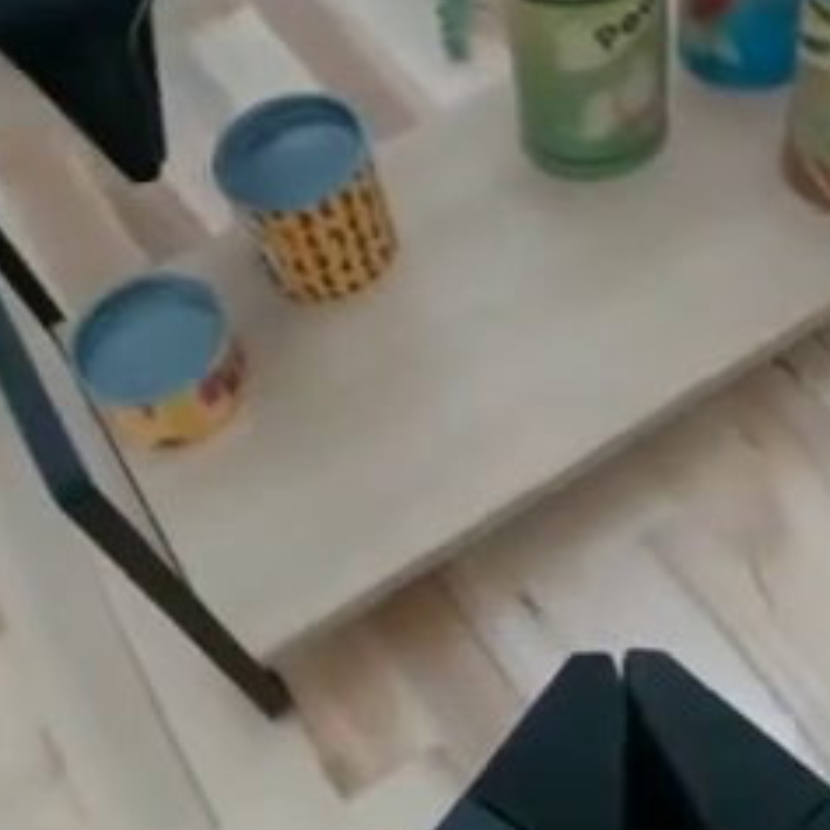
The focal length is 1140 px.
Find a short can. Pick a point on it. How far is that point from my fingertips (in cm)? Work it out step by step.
Where the fingertips would meet: at (612, 707), depth ~ 10.9 cm
Short can: at (155, 348), depth ~ 45.2 cm
Ahead = object depth - fingertip depth = 45.2 - 10.9 = 34.3 cm
Right of the fingertips ~ -14.8 cm
Down from the fingertips ~ -8.4 cm
Straight-line distance = sqrt(ahead**2 + right**2 + down**2) = sqrt(34.3**2 + (-14.8)**2 + (-8.4)**2) = 38.3 cm
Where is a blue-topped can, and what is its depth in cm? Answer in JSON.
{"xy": [723, 29], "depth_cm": 49.2}
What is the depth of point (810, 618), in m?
0.440
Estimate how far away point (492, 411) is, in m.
0.452
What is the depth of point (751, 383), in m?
0.494
